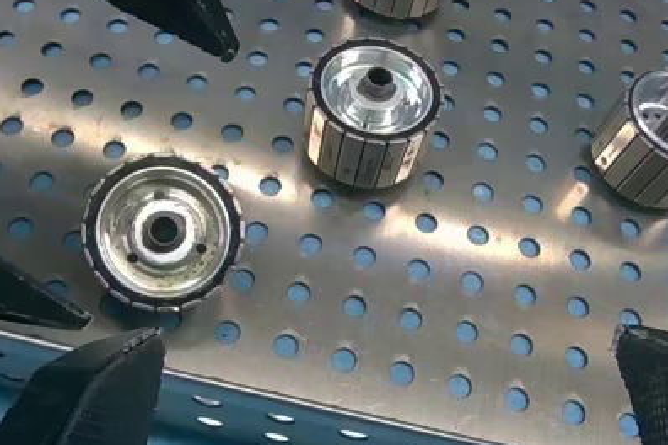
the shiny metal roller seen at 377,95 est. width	35 mm
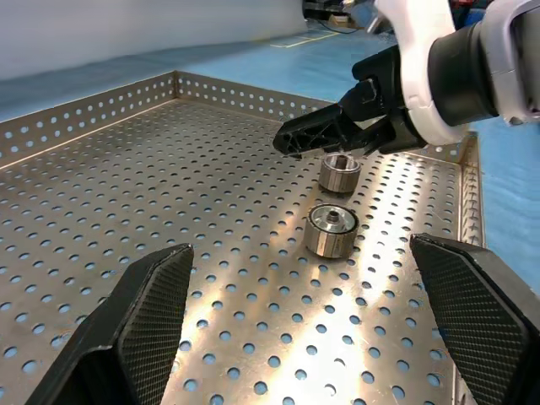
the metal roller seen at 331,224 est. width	37 mm
